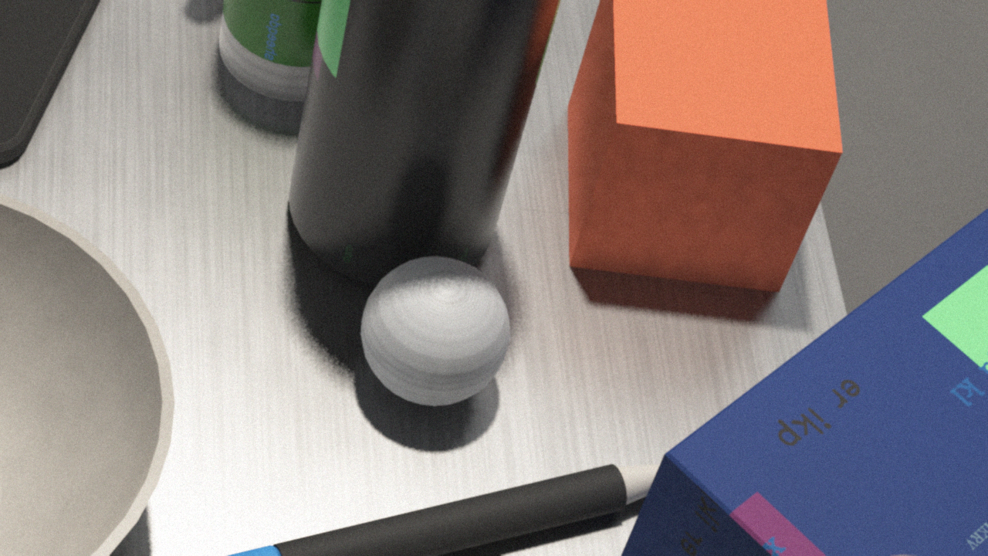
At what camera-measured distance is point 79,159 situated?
65.4 cm

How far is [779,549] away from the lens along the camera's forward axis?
0.533 meters

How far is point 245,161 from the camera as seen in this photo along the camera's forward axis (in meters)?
0.665

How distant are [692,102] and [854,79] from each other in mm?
128

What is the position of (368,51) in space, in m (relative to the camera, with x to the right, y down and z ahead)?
(-0.031, -0.057, 0.573)

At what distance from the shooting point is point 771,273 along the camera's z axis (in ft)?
2.179

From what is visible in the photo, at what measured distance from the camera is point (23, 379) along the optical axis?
59.2cm

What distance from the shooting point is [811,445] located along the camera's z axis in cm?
55.4

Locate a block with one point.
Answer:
[701,138]

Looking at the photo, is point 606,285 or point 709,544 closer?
point 709,544

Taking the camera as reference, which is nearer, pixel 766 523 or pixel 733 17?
pixel 766 523

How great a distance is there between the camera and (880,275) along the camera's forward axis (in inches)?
26.99

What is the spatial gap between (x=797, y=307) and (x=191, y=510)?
7.51 inches

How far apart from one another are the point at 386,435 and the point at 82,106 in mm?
139

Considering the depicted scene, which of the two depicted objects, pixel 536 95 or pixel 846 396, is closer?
pixel 846 396

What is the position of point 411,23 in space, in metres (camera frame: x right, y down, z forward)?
(-0.020, -0.062, 0.559)

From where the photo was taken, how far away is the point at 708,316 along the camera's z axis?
0.660 meters

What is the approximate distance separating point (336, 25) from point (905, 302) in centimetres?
16.1
